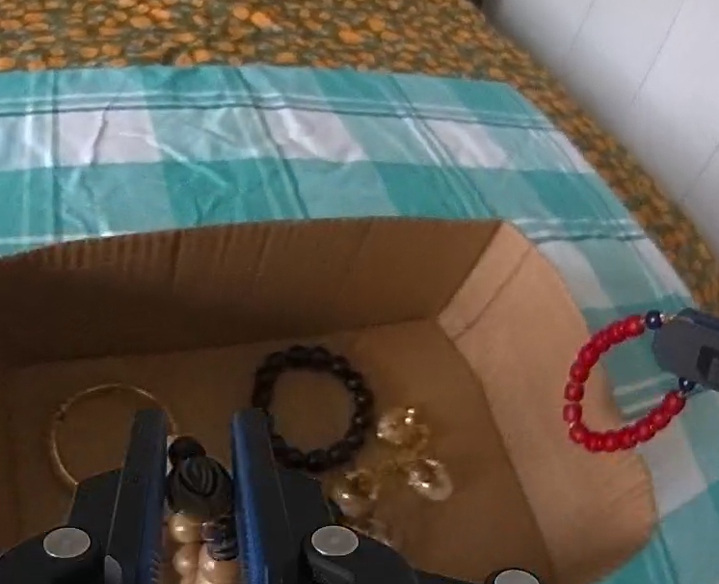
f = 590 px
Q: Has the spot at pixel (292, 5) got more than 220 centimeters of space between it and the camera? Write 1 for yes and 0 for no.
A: 0
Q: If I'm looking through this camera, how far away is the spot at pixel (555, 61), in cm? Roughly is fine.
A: 232 centimeters
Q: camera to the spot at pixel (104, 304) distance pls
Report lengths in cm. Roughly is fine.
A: 26 centimeters
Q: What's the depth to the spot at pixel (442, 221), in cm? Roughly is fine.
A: 32 centimeters
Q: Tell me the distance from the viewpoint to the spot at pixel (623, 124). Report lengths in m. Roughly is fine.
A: 2.09 meters
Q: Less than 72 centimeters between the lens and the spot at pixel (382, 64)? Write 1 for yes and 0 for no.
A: 0
